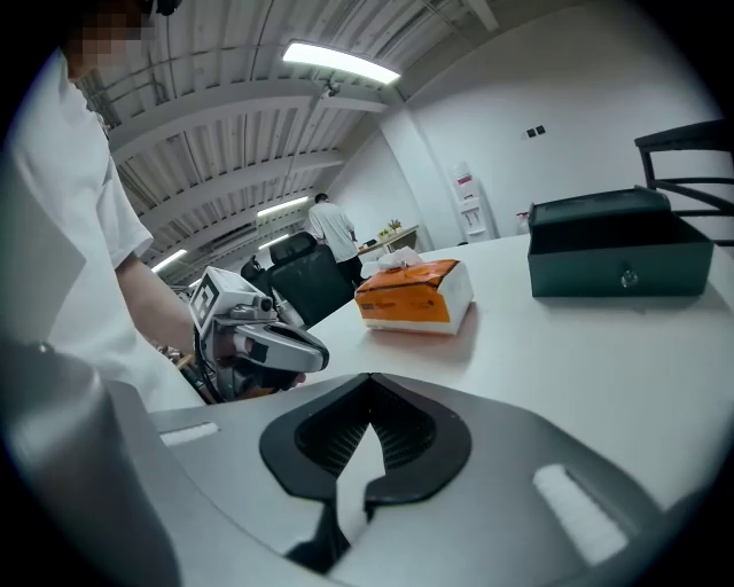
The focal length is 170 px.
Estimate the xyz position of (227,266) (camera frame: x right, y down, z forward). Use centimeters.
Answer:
(-417.1, -71.2, 430.5)

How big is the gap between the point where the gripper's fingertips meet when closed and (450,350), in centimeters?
11.9

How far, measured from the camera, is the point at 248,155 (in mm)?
2198

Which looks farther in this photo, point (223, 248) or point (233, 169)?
point (223, 248)

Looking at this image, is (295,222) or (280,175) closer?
(280,175)

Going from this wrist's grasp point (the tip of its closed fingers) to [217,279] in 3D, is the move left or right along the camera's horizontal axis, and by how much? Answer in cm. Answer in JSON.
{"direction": "left", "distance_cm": 16.8}

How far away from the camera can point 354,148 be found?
2.90 m

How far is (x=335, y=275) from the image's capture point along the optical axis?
3.743 feet

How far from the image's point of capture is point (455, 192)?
6.237 feet

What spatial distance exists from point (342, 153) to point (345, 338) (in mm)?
4200

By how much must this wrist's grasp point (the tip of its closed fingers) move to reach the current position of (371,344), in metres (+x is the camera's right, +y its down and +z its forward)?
(0.012, 0.030, 0.153)

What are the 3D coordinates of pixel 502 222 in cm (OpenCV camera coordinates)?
(182.4, -91.3, 190.5)

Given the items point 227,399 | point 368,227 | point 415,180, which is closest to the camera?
point 227,399

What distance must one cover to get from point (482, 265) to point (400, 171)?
3.01 meters

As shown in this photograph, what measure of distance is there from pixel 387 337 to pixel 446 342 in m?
0.09

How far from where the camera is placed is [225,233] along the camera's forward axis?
396.4cm

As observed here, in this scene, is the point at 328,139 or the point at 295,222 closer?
the point at 328,139

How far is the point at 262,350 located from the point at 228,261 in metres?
5.90

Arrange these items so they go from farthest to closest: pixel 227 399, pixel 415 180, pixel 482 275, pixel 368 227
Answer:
pixel 368 227, pixel 415 180, pixel 482 275, pixel 227 399

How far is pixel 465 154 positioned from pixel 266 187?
4244 millimetres

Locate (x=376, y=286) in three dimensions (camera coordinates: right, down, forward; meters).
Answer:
(0.012, -0.006, 0.236)

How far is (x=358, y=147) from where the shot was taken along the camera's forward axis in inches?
111.58

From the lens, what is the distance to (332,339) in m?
0.34

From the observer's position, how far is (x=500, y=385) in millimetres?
110

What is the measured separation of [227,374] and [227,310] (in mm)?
76

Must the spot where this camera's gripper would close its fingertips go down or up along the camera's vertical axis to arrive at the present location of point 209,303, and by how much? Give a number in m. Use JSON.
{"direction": "up", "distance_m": 0.039}

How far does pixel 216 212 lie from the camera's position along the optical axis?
3.32 m
